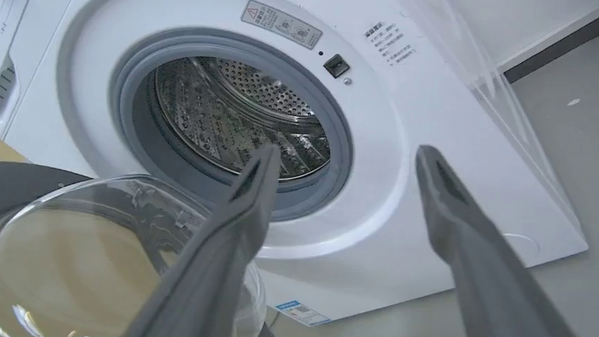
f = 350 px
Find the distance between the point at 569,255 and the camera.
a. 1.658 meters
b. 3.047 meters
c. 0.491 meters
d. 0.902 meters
c. 0.491 meters
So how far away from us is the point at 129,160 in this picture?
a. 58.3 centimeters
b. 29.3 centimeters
a. 58.3 centimeters
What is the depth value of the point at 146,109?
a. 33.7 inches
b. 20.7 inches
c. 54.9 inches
b. 20.7 inches
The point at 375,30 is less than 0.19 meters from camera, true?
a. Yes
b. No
b. No
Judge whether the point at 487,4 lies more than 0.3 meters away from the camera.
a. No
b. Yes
b. Yes
